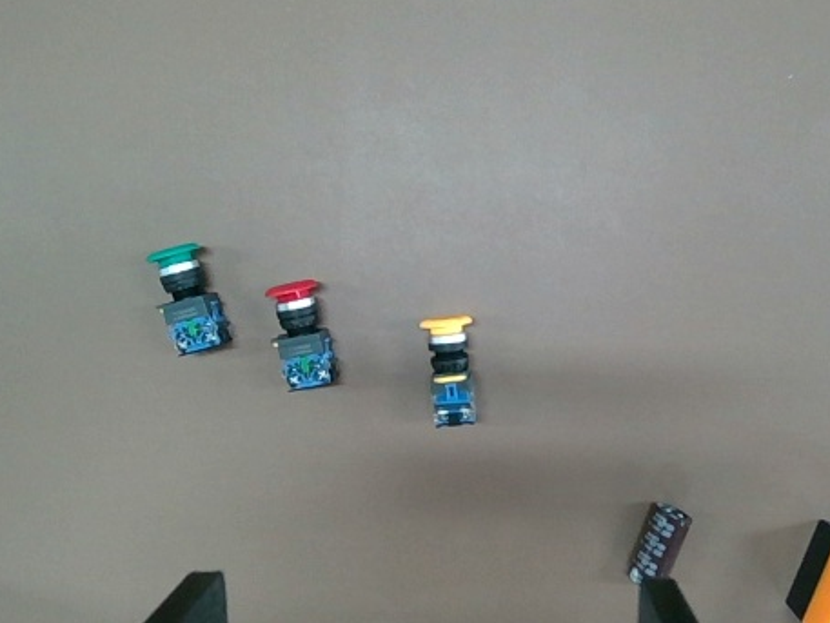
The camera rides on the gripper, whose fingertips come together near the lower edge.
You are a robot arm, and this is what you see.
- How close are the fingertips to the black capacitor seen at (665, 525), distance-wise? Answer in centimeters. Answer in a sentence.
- The black capacitor seen at (665, 525) sits 40.5 centimeters from the gripper's fingertips.
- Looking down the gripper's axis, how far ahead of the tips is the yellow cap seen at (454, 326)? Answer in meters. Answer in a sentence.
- In the gripper's forward direction, the gap from the tips to the yellow cap seen at (454, 326) measures 0.350 meters.
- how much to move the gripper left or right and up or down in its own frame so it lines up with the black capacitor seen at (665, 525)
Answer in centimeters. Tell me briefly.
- The gripper should go 15.1 centimeters right and 12.4 centimeters down.
